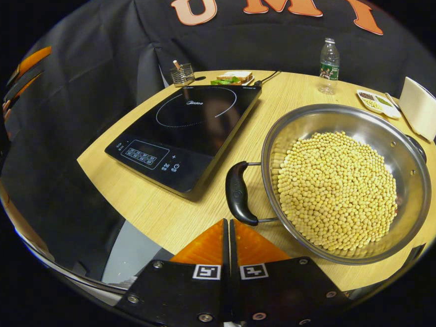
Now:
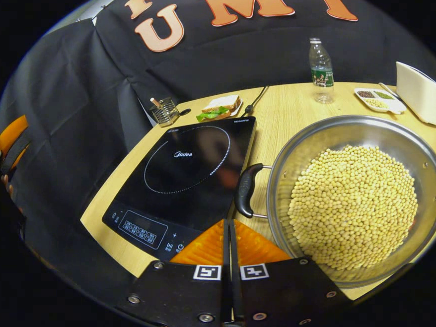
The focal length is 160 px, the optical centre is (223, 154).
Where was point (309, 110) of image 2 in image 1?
[310, 96]
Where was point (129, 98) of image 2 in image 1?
[150, 60]
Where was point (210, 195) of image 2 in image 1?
[212, 130]
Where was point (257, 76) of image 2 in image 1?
[272, 62]
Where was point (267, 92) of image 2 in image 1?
[278, 75]
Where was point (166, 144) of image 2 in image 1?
[180, 95]
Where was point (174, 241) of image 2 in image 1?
[172, 161]
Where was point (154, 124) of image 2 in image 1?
[168, 85]
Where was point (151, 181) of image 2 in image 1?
[162, 118]
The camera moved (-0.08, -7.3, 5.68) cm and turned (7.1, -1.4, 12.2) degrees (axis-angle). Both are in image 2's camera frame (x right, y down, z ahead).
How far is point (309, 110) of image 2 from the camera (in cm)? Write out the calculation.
Same point in image 1: (310, 96)
Lens distortion: too large to triangulate
Estimated depth ≈ 37.8 cm
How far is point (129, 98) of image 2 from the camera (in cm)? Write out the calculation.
Same point in image 1: (150, 60)
Lens distortion: too large to triangulate
Estimated depth ≈ 76.0 cm
